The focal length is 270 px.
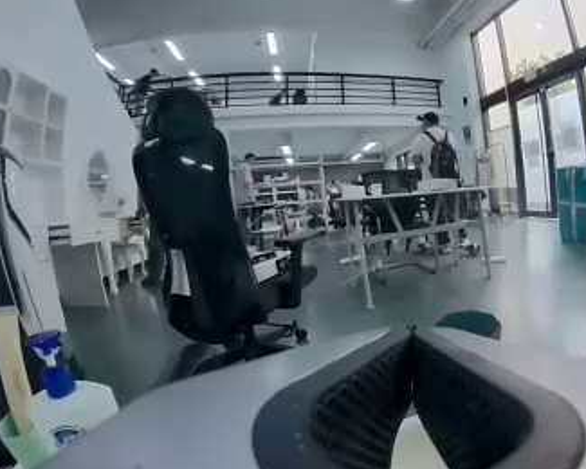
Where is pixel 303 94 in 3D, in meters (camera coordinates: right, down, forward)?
(0.081, -3.189, 5.945)

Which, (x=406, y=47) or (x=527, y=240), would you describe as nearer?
(x=527, y=240)

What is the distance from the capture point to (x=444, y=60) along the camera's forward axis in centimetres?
501.5

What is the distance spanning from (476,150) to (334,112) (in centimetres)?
320.0

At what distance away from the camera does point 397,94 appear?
553.0 centimetres

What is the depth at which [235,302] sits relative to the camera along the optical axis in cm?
95.6

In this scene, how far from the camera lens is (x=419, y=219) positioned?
233.3 centimetres

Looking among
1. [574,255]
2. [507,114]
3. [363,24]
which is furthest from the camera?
[363,24]

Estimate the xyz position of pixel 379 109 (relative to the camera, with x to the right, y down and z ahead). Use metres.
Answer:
(1.746, -2.751, 5.351)

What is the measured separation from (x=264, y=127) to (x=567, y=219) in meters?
5.65

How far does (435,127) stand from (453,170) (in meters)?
0.54

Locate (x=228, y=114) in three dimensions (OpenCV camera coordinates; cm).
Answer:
(-146.9, -241.9, 564.9)

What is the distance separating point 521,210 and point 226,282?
5137 millimetres

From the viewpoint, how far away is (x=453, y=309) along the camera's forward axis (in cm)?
143.1

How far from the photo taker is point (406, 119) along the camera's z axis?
534.3 centimetres

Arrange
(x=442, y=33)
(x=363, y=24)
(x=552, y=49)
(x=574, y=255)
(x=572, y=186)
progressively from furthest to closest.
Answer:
(x=363, y=24) > (x=442, y=33) > (x=552, y=49) > (x=572, y=186) > (x=574, y=255)

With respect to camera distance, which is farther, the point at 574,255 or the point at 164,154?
the point at 574,255

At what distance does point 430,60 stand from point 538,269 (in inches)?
240.66

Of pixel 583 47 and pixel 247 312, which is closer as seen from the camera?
pixel 247 312

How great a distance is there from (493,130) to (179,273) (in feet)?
19.14

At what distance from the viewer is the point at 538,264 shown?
5.496ft

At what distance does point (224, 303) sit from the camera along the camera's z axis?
3.148 ft

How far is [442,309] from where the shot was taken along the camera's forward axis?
1.47m
